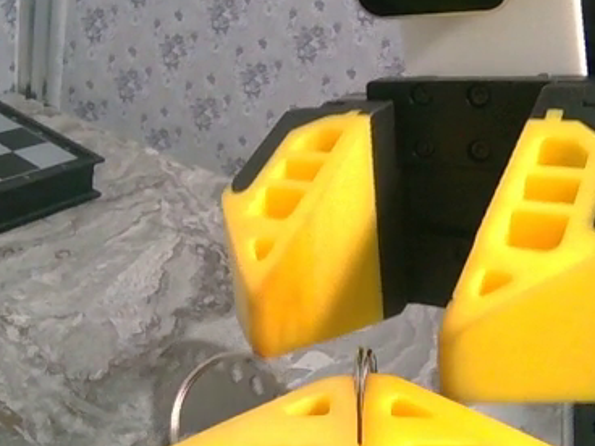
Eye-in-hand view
Weighing the surface at 327,115 against the surface at 236,70 for camera distance, the nearer is the surface at 327,115.
The image puts the surface at 448,214 at a depth of 7.0 inches.
Looking through the camera, the surface at 249,125 is about 31.9 inches away.
Along the camera's viewing axis, the surface at 524,382 is 4.2 inches out.
The surface at 94,317 appears at a camera distance of 19.8 inches.
Straight-line distance, the surface at 94,317 to the surface at 91,359: 1.8 inches.
